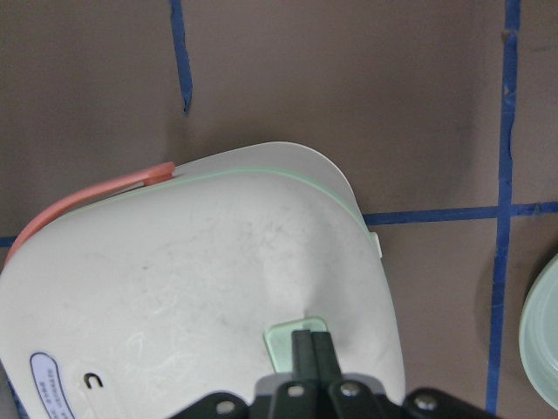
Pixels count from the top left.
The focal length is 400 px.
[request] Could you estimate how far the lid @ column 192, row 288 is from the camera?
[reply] roughly 158 mm
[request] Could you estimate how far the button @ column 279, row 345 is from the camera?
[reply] roughly 161 mm
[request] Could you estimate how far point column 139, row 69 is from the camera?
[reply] roughly 319 mm
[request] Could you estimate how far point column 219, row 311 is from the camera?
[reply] roughly 159 mm
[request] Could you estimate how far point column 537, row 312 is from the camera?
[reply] roughly 326 mm
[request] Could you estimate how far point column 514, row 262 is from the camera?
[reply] roughly 332 mm
